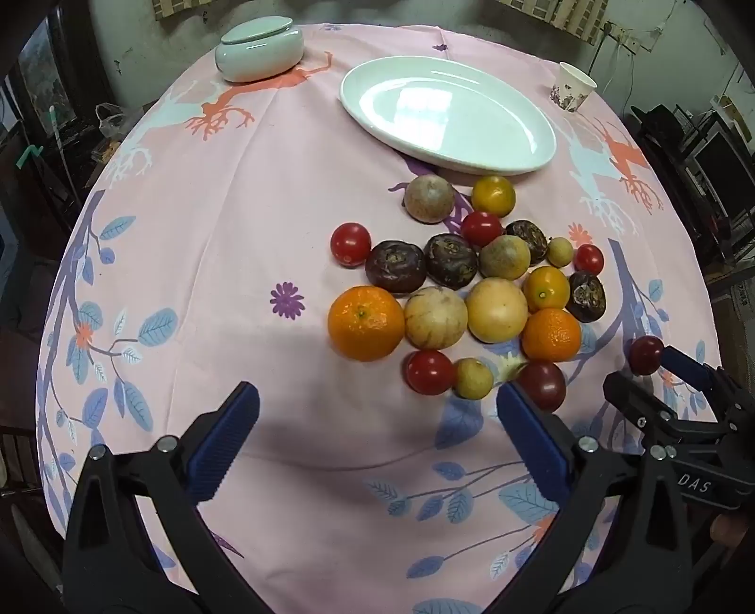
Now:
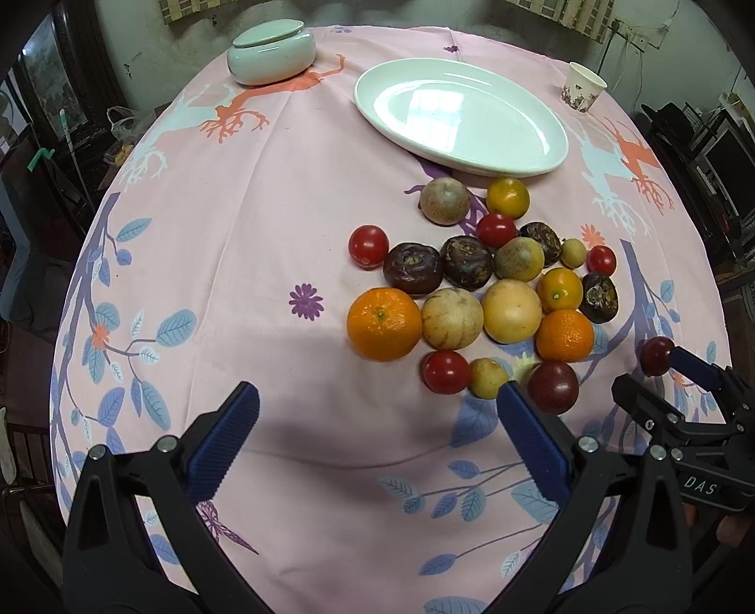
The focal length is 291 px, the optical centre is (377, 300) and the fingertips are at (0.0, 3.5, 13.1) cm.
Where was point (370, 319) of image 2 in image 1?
[351, 318]
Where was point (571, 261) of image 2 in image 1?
[558, 260]
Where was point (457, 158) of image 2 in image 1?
[443, 156]
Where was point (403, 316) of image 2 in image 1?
[385, 315]
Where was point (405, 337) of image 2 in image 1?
[387, 337]
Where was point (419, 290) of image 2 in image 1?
[401, 289]
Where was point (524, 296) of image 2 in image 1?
[510, 295]
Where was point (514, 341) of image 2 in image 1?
[499, 340]
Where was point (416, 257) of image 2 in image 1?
[399, 255]
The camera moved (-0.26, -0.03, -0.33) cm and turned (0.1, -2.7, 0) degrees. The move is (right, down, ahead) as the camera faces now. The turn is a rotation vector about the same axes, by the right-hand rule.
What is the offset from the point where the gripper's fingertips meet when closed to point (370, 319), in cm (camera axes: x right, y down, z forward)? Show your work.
Match in image 1: (351, 318)
Lens distortion: small
With the camera's turn undone = (351, 318) rotated by (-0.1, 2.7, 0) degrees = (365, 318)
Parallax in x = 365 - 370 = -5 px, too small to triangulate
Depth by eye ≈ 16.6 cm
Right of the camera = (x - centre x) × depth / focal length = (370 - 377) × 16.6 / 291 = -0.4 cm
Down from the camera = (y - centre y) × depth / focal length = (319 - 300) × 16.6 / 291 = 1.1 cm
Offset = (right, down, depth) - fingertips = (-0.4, 1.1, 16.6) - (0.0, 3.5, 13.1) = (-0.4, -2.4, 3.5) cm
Is that point where the fingertips would close? no
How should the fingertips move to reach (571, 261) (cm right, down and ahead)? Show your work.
Match in image 1: (558, 260)
Lens distortion: too large to triangulate
Depth by eye ≈ 21.1 cm
Right of the camera ≈ 17.0 cm
Down from the camera ≈ -3.4 cm
Offset = (right, down, depth) - fingertips = (17.0, -3.4, 21.1) - (0.0, 3.5, 13.1) = (17.0, -6.9, 8.0) cm
Is that point where the fingertips would close? no
